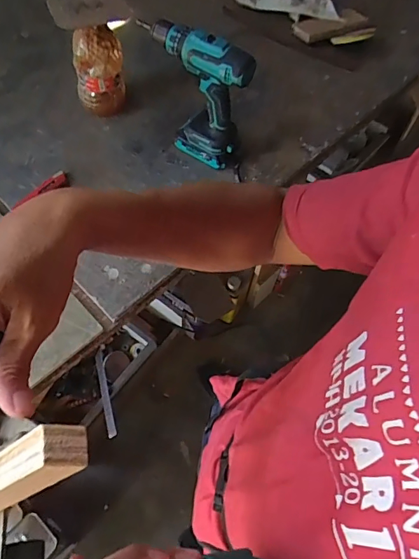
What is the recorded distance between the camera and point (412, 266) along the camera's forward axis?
0.969 ft

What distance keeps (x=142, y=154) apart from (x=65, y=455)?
76.8 cm

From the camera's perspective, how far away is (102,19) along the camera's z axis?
2.469ft

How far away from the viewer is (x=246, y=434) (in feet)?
1.393

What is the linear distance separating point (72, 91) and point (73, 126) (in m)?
0.076

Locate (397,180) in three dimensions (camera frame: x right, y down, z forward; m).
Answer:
(0.139, -0.074, 0.338)

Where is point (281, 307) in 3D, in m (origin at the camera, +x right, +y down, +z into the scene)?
(0.243, 0.095, 1.541)

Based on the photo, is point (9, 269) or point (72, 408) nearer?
point (9, 269)

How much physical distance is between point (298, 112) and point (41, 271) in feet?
2.713

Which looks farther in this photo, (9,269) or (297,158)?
(297,158)

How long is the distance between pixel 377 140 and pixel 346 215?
1581mm

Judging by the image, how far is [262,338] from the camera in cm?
153.3

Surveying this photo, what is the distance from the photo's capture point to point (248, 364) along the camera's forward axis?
150.5 centimetres

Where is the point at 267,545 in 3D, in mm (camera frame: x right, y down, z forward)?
(46, 213, 365)

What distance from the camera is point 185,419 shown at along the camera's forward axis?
4.674ft

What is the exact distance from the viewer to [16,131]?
2.827ft

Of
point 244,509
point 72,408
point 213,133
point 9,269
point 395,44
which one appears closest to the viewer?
point 9,269

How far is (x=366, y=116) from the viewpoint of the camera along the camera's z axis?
950 mm

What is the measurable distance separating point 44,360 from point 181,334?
0.847 m

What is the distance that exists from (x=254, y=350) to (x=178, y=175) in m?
0.838

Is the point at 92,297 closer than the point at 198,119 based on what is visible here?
Yes

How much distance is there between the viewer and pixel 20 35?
1.004 m

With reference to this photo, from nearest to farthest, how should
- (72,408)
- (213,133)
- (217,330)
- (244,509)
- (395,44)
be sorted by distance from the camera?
(244,509) < (213,133) < (395,44) < (72,408) < (217,330)
